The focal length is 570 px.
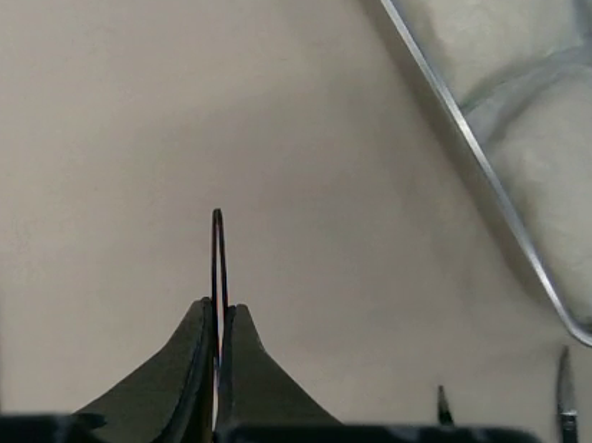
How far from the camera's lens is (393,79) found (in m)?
0.277

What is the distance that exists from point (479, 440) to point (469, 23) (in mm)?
254

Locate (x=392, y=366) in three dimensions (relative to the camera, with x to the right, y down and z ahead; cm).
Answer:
(4.9, 7.5, 29.5)

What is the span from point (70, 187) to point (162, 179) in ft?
0.145

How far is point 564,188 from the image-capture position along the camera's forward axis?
0.269 meters

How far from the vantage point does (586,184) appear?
271 millimetres

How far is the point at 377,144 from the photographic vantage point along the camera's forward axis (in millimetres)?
280

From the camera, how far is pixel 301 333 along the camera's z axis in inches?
11.27

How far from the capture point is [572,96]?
273 millimetres

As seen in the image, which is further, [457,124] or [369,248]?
[369,248]

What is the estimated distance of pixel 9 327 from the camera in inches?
10.49

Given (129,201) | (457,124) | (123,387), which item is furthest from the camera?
(129,201)

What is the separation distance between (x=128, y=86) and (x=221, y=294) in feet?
0.358

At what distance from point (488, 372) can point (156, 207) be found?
0.629ft

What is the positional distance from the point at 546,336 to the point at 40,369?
26.2 centimetres

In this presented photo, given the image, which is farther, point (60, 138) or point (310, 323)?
point (310, 323)

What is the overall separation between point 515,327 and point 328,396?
0.103m

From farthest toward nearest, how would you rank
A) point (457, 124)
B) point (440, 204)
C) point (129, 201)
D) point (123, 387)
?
1. point (440, 204)
2. point (129, 201)
3. point (457, 124)
4. point (123, 387)

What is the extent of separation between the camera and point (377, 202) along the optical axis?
28.4 centimetres

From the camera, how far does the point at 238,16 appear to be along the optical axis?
0.264 metres

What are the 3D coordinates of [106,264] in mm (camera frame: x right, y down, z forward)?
(-93, 21, 269)

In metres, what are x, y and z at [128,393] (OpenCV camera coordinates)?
(-0.025, 0.026, 0.083)
